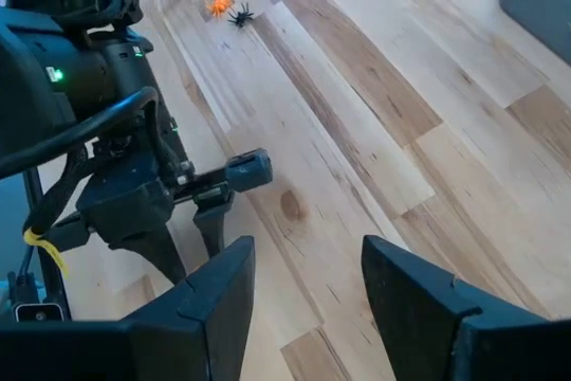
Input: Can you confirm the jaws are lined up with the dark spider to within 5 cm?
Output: nope
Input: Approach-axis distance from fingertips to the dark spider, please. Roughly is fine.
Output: 35 cm
